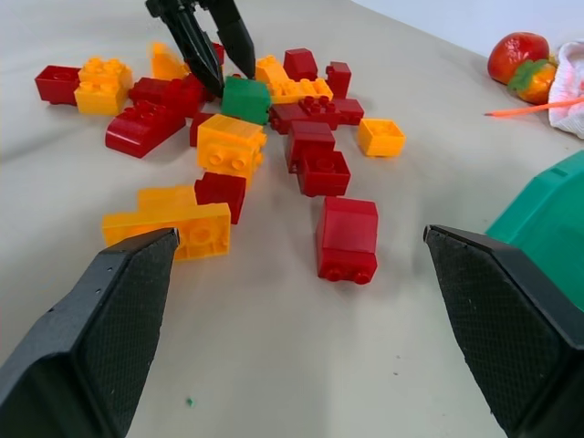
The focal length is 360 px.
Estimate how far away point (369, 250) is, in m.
0.20
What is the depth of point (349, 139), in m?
0.32
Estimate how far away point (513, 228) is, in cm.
17.3
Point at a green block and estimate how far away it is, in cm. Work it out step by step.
Position in the image: (246, 96)
Endpoints: (223, 96), (270, 104)
Apparent size = √((270 - 223)² + (104 - 96)²) = 48 px
True size ≈ 3.8 cm
Distance from the camera = focal length · true size / apparent size = 360 · 3.8 / 48 = 28.5 cm
